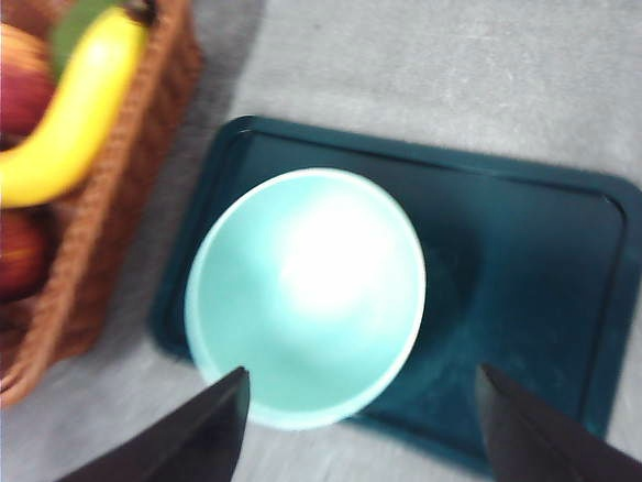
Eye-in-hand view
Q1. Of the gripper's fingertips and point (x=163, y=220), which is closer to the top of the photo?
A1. Point (x=163, y=220) is nearer the top of the photo than the gripper's fingertips.

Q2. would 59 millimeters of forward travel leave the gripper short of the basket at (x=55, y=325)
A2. Yes

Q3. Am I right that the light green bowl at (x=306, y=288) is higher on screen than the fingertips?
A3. Yes.

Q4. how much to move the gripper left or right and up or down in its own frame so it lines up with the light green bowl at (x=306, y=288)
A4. To center the light green bowl at (x=306, y=288) on the tool axis, the gripper moves 33 millimeters to the left and 49 millimeters down.

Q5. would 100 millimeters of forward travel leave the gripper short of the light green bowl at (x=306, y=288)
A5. Yes

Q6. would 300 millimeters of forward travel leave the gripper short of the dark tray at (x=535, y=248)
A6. No

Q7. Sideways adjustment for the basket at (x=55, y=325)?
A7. To line the gripper up with the basket at (x=55, y=325), it needs to move 168 millimeters to the left.

